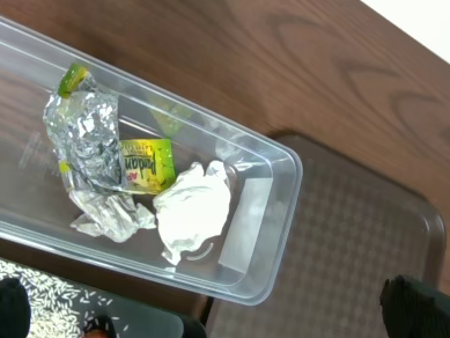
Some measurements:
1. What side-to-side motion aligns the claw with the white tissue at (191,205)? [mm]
Left by 11 millimeters.
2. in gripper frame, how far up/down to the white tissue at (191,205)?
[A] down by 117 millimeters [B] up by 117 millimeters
A
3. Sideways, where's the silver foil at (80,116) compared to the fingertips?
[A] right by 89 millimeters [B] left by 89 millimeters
B
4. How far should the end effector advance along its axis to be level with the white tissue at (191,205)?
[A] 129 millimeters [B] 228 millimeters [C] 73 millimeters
B
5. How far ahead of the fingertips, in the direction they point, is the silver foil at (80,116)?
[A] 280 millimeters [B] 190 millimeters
B
